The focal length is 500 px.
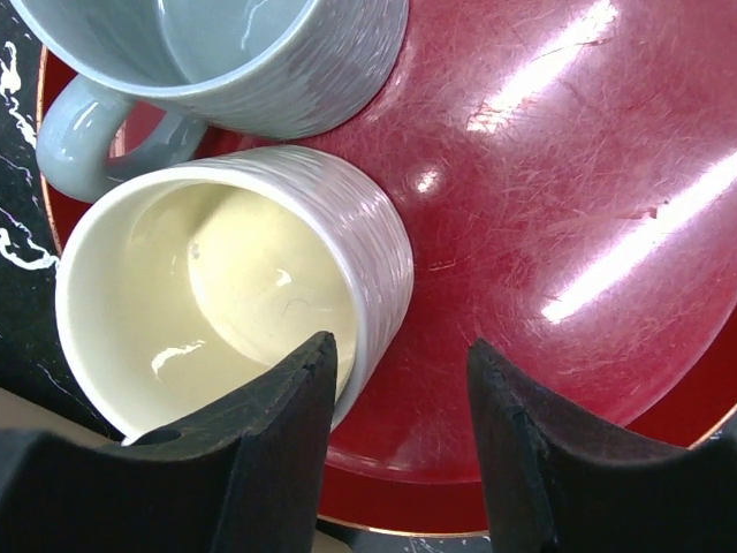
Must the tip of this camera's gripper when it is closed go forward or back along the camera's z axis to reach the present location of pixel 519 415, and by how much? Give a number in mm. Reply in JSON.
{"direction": "back", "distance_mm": 66}

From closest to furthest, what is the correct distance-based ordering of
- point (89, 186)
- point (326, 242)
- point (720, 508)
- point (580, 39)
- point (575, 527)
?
point (720, 508), point (575, 527), point (326, 242), point (89, 186), point (580, 39)

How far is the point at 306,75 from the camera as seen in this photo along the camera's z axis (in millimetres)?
140

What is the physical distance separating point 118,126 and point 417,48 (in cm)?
11.3

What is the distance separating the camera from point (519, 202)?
0.201m

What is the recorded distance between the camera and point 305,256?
0.175m

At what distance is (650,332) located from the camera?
0.202 metres

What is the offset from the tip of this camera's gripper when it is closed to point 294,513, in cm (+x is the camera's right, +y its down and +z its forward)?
(-2.4, 2.6, -5.4)

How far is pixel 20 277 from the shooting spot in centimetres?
25.2

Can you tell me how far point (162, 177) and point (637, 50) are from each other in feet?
0.567

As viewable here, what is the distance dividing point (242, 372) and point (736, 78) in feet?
0.706

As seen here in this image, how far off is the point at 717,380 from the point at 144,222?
8.65 inches

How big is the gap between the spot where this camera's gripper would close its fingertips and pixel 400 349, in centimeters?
7.7

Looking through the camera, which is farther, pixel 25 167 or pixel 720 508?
pixel 25 167

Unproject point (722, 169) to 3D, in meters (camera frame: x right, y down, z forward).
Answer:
(0.139, -0.042, 0.184)

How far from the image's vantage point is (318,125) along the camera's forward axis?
0.612ft

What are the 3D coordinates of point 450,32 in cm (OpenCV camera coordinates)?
(3.2, -9.5, 19.2)

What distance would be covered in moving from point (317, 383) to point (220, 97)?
0.077m

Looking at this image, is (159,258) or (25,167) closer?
(159,258)

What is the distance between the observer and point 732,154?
182mm

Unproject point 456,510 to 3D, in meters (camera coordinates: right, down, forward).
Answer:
(0.040, 0.107, 0.222)

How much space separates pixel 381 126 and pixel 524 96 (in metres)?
0.058

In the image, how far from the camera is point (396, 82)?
19.9 centimetres

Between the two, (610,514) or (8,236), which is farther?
(8,236)

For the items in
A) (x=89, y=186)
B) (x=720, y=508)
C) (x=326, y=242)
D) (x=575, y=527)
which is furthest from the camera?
(x=89, y=186)

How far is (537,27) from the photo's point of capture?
7.30 inches

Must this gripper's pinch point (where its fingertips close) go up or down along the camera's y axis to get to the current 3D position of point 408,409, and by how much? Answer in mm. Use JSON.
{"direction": "down", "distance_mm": 43}
